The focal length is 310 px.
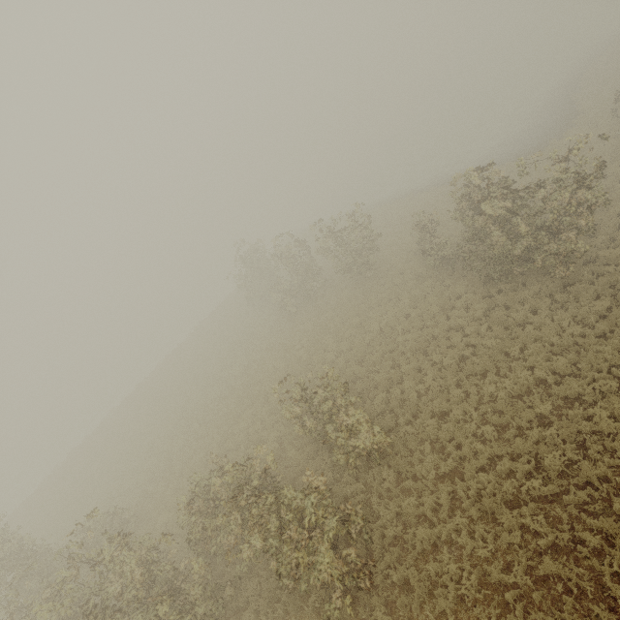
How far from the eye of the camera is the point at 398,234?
26.9 m

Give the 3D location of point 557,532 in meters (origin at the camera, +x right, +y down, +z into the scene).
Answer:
(6.40, 5.75, 8.02)

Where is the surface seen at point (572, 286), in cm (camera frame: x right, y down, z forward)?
(1098, -99, 1299)

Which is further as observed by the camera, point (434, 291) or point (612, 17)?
point (612, 17)

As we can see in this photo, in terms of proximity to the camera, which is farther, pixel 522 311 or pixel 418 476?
pixel 522 311

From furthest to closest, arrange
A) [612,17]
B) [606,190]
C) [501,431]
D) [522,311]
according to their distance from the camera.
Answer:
[612,17] → [606,190] → [522,311] → [501,431]

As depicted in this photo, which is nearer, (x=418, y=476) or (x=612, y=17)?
(x=418, y=476)

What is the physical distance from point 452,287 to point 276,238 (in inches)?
531

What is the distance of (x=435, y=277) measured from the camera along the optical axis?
19.6 metres

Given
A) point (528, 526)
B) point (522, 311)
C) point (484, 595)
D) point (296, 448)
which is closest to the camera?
point (484, 595)

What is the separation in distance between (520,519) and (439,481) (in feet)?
8.34

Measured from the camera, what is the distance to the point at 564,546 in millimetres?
8062

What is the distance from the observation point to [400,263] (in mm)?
22812

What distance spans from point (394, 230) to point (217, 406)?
20.8 m

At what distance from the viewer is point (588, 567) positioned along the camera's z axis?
7.59m

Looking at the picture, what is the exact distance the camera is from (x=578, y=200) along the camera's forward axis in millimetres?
11844

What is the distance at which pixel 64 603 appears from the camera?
27.4 feet

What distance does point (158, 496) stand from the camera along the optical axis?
18375 mm

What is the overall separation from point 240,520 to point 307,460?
4764mm
